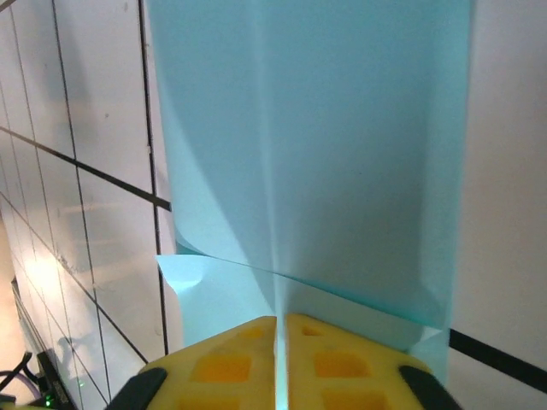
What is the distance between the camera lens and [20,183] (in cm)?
35.1

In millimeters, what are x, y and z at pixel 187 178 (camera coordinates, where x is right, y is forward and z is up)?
(-30, 118, 10)

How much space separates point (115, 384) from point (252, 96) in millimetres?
249

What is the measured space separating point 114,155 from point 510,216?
15.7 centimetres

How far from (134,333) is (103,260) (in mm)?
48

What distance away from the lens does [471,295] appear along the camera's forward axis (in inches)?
2.34

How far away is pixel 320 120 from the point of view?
0.07m

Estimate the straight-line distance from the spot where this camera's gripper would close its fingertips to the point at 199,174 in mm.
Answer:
56

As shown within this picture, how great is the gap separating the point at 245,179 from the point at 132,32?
3.10 inches

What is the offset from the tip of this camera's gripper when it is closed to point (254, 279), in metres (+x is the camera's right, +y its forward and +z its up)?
(-0.008, 0.010, 0.013)

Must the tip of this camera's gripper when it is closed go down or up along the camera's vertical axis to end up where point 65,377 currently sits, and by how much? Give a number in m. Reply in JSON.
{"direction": "down", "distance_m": 0.167}

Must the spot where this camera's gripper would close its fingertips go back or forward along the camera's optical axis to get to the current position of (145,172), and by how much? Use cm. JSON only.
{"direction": "forward", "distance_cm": 4.7}

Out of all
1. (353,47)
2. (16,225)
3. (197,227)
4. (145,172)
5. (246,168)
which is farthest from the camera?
(16,225)

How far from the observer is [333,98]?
0.233 feet

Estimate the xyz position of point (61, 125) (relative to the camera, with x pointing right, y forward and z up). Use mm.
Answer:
(-133, 210, 52)

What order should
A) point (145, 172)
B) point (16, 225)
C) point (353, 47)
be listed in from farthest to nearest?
point (16, 225) → point (145, 172) → point (353, 47)

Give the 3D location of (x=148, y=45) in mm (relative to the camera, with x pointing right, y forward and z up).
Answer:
(-44, 119, 58)

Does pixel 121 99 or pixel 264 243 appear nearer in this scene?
pixel 264 243

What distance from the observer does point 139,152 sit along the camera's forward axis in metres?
0.14

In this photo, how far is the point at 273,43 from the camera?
79 millimetres

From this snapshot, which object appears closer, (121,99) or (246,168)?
(246,168)

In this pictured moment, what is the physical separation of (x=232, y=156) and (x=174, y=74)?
0.04 metres

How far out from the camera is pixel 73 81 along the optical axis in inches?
7.06

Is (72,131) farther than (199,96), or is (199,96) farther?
(72,131)

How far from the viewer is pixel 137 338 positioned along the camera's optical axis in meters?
0.19

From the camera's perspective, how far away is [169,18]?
10.6 centimetres

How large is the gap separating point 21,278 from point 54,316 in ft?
0.64
